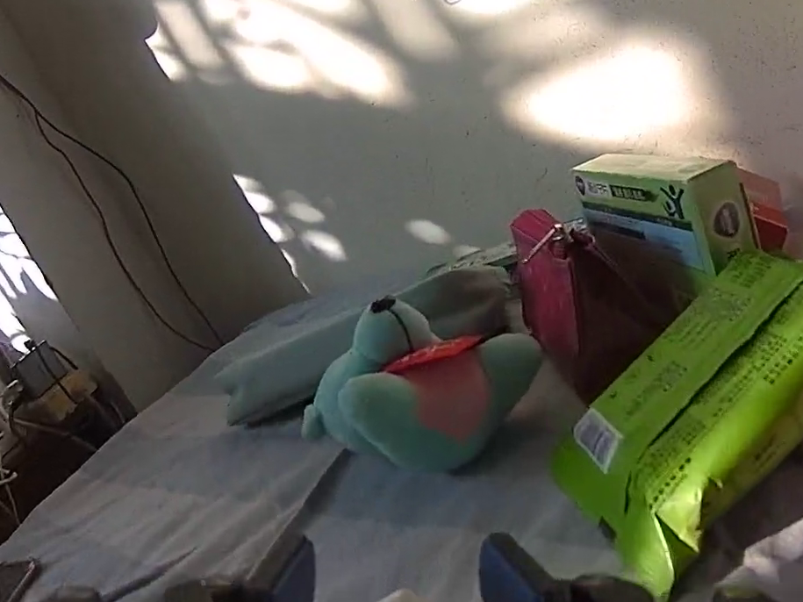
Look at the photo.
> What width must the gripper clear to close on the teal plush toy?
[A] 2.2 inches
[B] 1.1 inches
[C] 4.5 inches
A
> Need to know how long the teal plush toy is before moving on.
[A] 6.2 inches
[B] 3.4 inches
B
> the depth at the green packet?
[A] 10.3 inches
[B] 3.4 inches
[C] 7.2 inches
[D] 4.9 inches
C
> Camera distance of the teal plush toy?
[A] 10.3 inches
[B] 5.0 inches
A
